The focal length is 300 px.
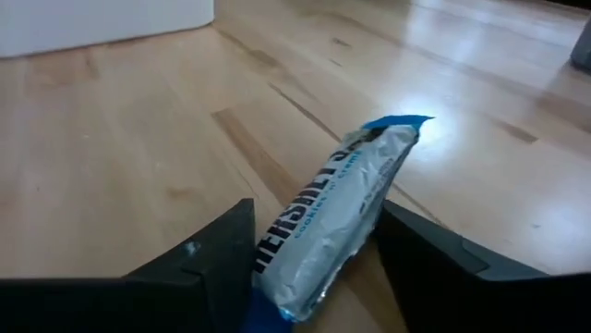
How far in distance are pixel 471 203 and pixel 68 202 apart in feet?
0.456

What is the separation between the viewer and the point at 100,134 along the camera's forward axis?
0.416 feet

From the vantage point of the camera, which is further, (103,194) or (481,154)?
(481,154)

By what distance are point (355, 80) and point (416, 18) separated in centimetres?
13.0

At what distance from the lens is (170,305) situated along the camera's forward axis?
0.142ft

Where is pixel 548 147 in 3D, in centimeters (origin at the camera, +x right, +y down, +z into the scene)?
(11.3, -0.8, 13.2)

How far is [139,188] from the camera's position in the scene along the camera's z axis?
10.5cm

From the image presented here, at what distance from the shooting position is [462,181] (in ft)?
0.376

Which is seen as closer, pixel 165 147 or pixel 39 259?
pixel 39 259

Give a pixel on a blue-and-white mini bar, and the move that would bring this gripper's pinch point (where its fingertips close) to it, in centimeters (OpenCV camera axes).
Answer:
[343, 217], offset (0.3, -0.4, -2.6)

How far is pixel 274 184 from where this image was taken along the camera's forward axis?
0.109 meters

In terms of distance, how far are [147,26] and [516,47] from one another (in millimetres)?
267

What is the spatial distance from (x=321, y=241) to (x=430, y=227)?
3.1 centimetres

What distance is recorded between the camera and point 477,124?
0.143 metres

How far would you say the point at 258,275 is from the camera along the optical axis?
7.9 cm

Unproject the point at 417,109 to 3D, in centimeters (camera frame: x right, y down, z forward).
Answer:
(6.2, -2.7, 14.9)

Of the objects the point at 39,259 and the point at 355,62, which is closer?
the point at 39,259

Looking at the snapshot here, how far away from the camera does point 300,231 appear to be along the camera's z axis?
0.083 meters
